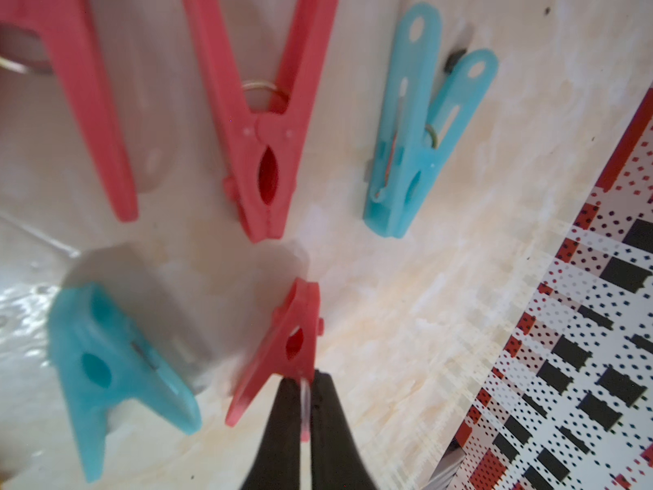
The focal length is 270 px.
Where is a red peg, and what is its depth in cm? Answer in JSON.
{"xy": [285, 356], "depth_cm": 8.7}
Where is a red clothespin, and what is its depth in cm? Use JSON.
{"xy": [263, 138], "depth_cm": 5.7}
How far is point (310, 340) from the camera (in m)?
0.087
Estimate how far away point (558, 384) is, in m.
0.264
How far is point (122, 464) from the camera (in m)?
0.093
